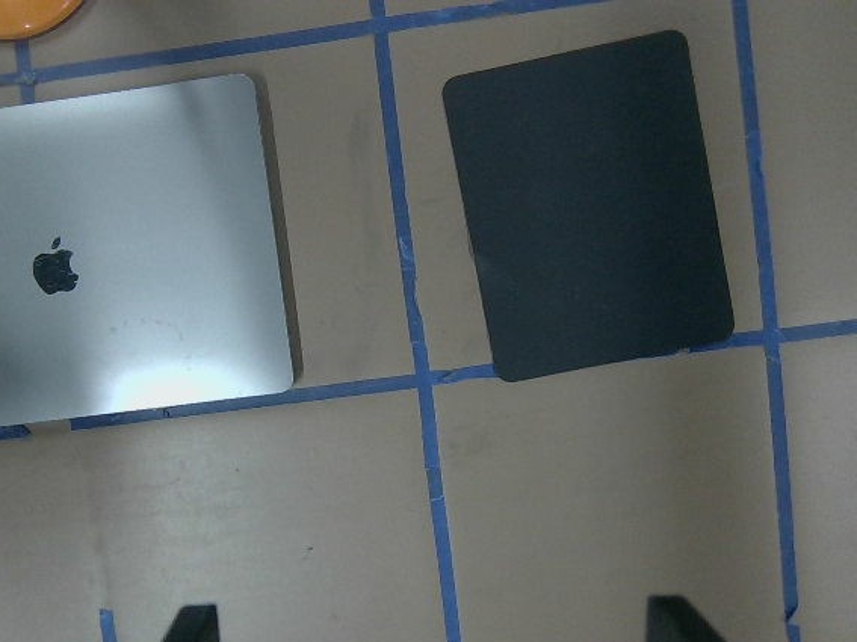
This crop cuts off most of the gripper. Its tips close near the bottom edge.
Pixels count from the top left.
Query: How far sideways must you move the gripper to be aligned with the notebook? Roughly is fine.
Result: left: 21 cm
Query: What is the remaining forward travel for the fingers to reach the notebook? Roughly is fine.
Result: 33 cm
